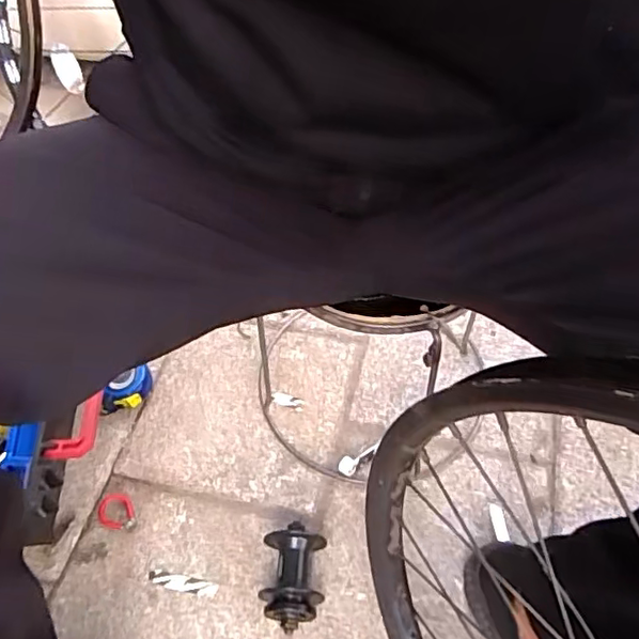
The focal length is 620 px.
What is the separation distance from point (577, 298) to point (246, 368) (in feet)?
1.694

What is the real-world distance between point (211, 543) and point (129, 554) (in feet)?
0.287

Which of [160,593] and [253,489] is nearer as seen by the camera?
[160,593]

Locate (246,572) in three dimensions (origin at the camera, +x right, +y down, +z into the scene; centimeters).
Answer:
(-7.7, 26.6, 64.6)

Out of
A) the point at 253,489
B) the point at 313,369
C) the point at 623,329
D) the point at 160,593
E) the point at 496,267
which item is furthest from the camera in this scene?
the point at 313,369

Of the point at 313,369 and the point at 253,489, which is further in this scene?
the point at 313,369

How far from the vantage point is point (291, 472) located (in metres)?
0.713

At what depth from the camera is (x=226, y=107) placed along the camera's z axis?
12.02 inches

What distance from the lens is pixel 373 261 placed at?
0.418 metres

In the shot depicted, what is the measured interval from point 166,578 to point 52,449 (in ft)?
0.597

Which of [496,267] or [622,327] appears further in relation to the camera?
[496,267]

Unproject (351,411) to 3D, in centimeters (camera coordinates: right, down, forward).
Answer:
(3.9, 11.5, 76.1)

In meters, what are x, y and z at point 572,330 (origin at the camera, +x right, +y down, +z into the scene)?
(0.148, 0.007, 0.361)

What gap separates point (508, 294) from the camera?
385 mm

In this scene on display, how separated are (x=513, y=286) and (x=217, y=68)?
8.48 inches

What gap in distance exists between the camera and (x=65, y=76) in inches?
35.43

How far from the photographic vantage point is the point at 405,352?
2.665 feet

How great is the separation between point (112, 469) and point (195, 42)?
57.1 centimetres

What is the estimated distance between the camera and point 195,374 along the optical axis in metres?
0.802

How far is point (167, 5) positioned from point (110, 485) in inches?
22.83

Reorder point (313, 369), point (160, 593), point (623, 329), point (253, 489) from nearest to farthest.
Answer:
point (623, 329) < point (160, 593) < point (253, 489) < point (313, 369)

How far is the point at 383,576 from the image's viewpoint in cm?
47.1

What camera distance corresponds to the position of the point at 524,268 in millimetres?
379
